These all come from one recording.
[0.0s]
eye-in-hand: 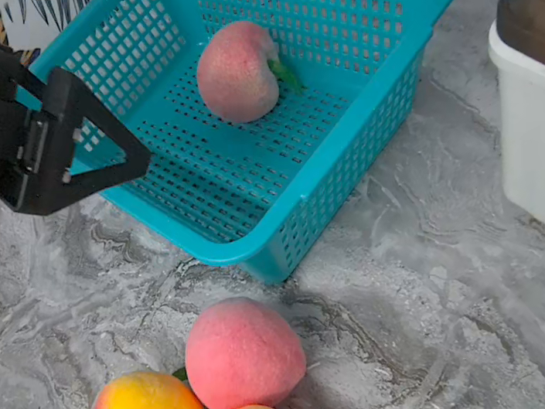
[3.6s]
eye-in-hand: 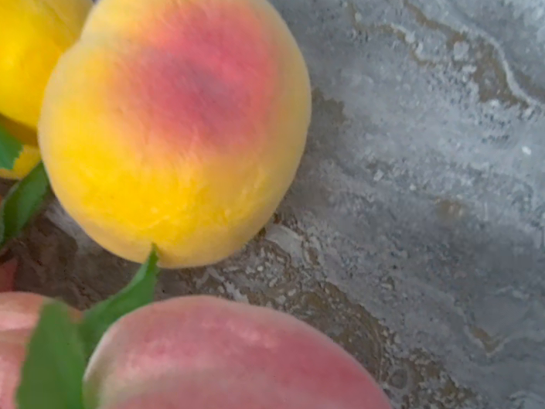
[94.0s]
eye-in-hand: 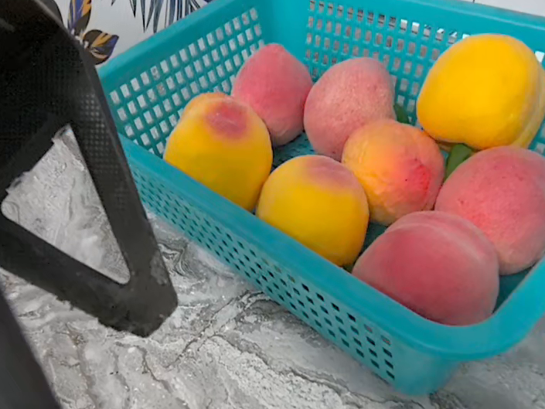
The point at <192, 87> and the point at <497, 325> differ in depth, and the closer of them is the point at <497, 325>.
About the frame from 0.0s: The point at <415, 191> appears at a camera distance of 16.5 inches.
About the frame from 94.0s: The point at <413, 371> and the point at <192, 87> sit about 12.3 inches from each other.
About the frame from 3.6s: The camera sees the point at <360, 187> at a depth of 7.1 inches.
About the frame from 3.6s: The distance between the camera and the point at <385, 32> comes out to 7.6 inches.
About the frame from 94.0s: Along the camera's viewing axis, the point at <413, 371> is 10.5 inches out.
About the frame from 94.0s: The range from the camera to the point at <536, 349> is 12.5 inches.
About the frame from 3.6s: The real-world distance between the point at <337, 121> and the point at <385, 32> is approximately 1.3 inches.
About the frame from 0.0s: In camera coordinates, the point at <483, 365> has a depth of 12.9 inches.
